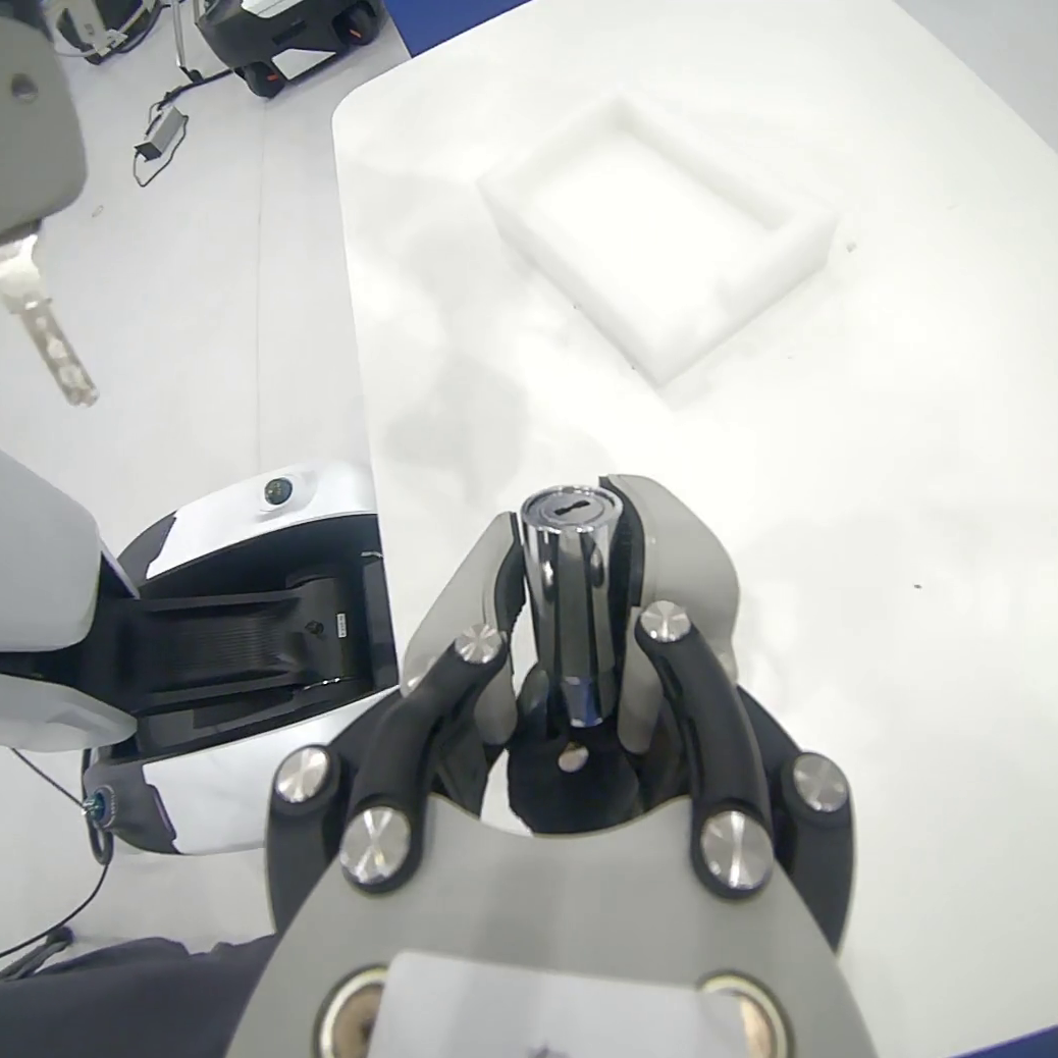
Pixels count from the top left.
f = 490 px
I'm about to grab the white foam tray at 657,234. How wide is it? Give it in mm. Best guess: 169 millimetres.
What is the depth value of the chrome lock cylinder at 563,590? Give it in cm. Looks like 10.3 centimetres.
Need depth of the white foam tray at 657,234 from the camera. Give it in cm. It's roughly 38.5 centimetres from the lens.
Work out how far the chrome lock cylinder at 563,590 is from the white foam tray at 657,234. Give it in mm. Approximately 378 millimetres.
